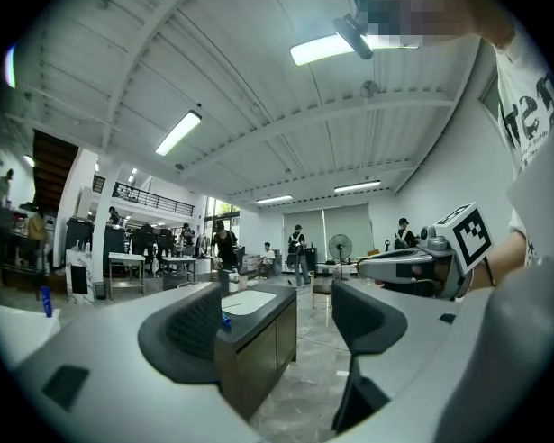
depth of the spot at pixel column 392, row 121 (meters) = 1.52
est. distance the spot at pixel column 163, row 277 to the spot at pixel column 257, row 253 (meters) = 3.92
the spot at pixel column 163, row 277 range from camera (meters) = 2.69
